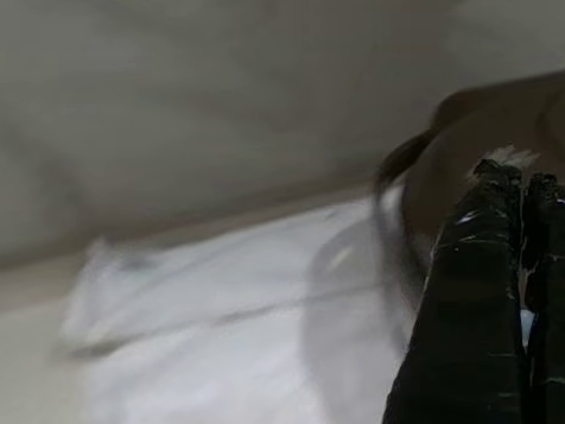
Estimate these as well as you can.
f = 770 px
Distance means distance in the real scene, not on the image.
[request] Tell me the distance between the spot at pixel column 548, row 362 and the spot at pixel column 183, row 400. Roughly is fine. Tell me briefly.
[reply] About 52 cm apart.
[request] So how far is the spot at pixel column 563, row 341 from the spot at pixel column 319, row 130? Roughly is fine. Tell me briefly.
[reply] Somewhere around 60 cm.
[request] Which has more distance from the camera: the spot at pixel column 286, row 90 or the spot at pixel column 515, row 384? Tell me briefly.
[reply] That would be the spot at pixel column 286, row 90.
[request] distance the spot at pixel column 286, row 90 and the spot at pixel column 203, row 371
Roughly is fine. Tell me briefly.
[reply] Best guess: 23 cm.
[request] Which sits in front relative to the camera, the spot at pixel column 319, row 130 or the spot at pixel column 203, row 371? Tell me briefly.
[reply] Pretty sure it's the spot at pixel column 203, row 371.
[request] what is distance of the spot at pixel column 563, row 341 to the camera
Roughly is fine. Tell me briefly.
[reply] About 9 cm.
[request] Camera distance of the spot at pixel column 548, row 362? Roughly is fine. Tell me briefly.
[reply] About 8 cm from the camera.
